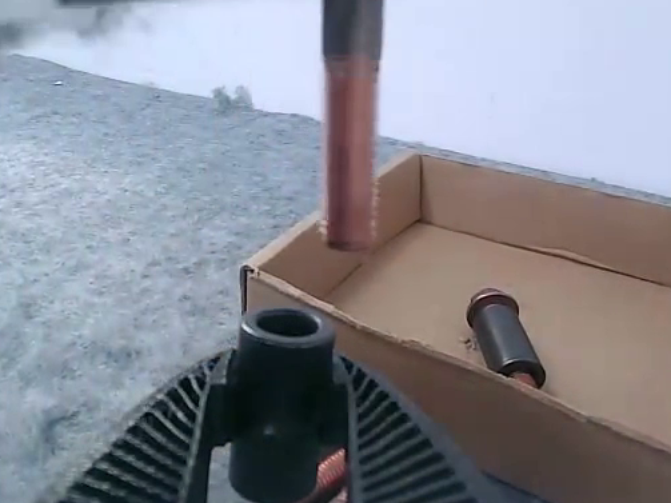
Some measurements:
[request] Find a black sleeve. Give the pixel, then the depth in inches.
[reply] (280, 363), 4.2 in
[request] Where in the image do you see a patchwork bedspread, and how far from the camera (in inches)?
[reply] Not visible.
